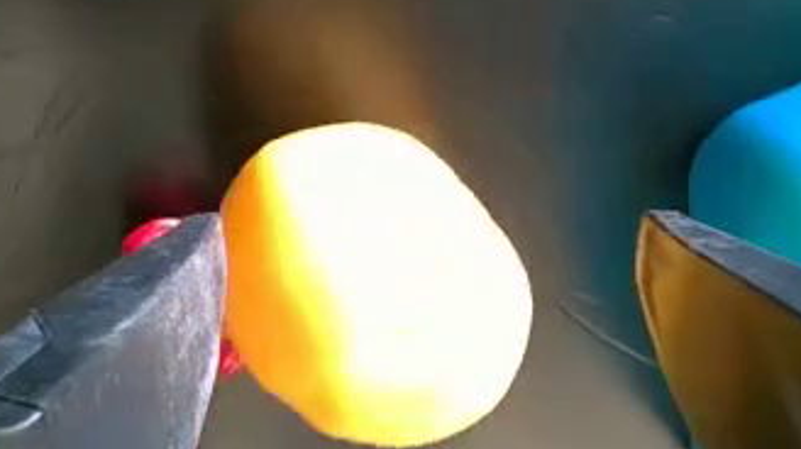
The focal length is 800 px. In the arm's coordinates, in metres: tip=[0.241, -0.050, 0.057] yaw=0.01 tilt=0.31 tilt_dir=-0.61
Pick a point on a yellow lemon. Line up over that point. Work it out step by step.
Yellow lemon: at (374, 272)
Spot straight below the gripper: (341, 41)
Gap right in the image ~ -0.005 m, ignoring height (the point only appears right of the landing spot because of the viewpoint)
Gap up in the image ~ -0.020 m
Image right, in the arm's axes = (cos(yaw), sin(yaw)) = (cos(0.01), sin(0.01)) = (1.000, 0.010)
Image up, in the arm's axes = (-sin(yaw), cos(yaw)) = (-0.010, 1.000)
Move = gap right * image right + gap up * image up = -0.005 * (1.000, 0.010) + (-0.020) * (-0.010, 1.000) = (-0.005, -0.020) m
New position = tip + move = (0.241, -0.050) + (-0.005, -0.020) = (0.236, -0.070) m
Distance to move = sqrt((-0.005)**2 + (-0.020)**2) = 0.021 m
Lined up before the move (within 0.02 m)? 0.021 >= 0.02, so no
